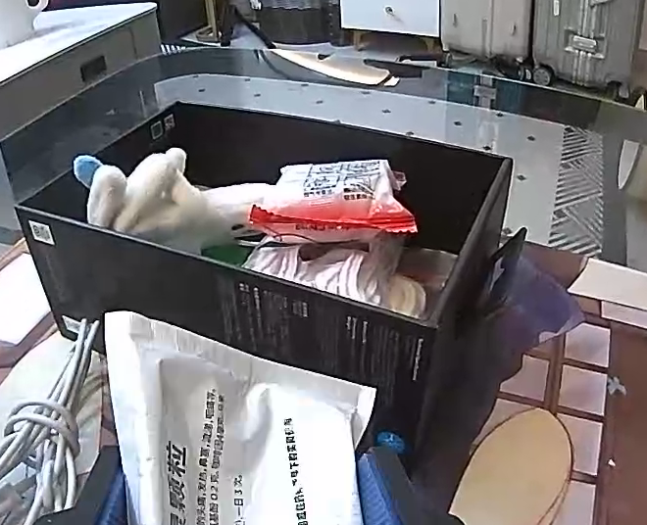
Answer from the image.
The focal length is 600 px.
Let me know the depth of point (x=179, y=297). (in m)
0.20 meters
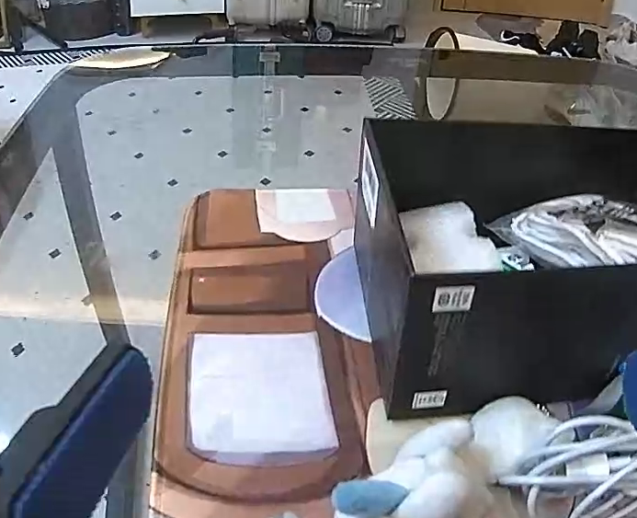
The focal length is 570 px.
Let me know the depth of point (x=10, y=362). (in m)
0.23 meters
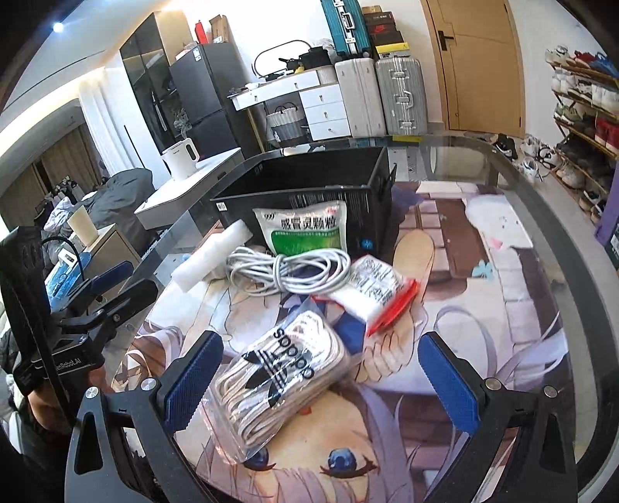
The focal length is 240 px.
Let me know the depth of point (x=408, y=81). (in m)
1.25 meters
